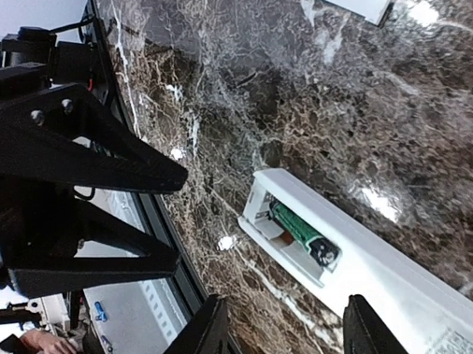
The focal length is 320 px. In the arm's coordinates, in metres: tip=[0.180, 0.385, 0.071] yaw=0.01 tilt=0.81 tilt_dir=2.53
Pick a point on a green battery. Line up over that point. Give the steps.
Green battery: at (318, 247)
Going straight down, the gripper lands at: (348, 272)
Gap right in the image ≈ -0.016 m
Gap up in the image ≈ 0.008 m
Image right, in the arm's axes = (cos(yaw), sin(yaw)) = (cos(0.01), sin(0.01)) = (1.000, 0.010)
Image up, in the arm's axes = (-sin(yaw), cos(yaw)) = (-0.010, 1.000)
Move = gap right × image right + gap up × image up = -0.016 × (1.000, 0.010) + 0.008 × (-0.010, 1.000) = (-0.016, 0.008) m
Goal = tip + move = (0.180, 0.385) + (-0.016, 0.008) = (0.164, 0.393) m
Length of the move = √((-0.016)² + 0.008²) = 0.018 m
Lined up before the move (within 0.02 m)? 0.018 < 0.02, so yes
